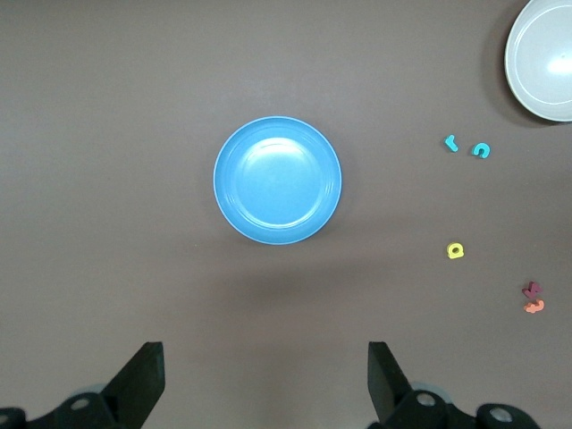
Operator: Find the distance between the blue plate seen at (278, 180) and the camera. (Unit: mm) Leave out the unit.
Robot: 553
Operator: Estimate the distance from the camera to the point at (338, 334). (Unit: mm) Leave out the unit.
Robot: 606
Operator: Roughly how far is the blue plate seen at (278, 180) from the point at (245, 97) in the actual scene? (Unit: mm) Leave out the unit.
Robot: 137
Operator: Give me the depth of the point at (329, 286). (Unit: mm) Leave out the unit.
Robot: 590
Operator: Is the point at (341, 393) more in the foreground than the point at (245, 97)?
Robot: No
Operator: How distant is the point at (138, 52) from the point at (175, 223)? (Unit: mm) Leave out the unit.
Robot: 270
Operator: Distance between the point at (329, 286) and the point at (338, 334) please
(Unit: mm) Leave out the unit.
Robot: 91
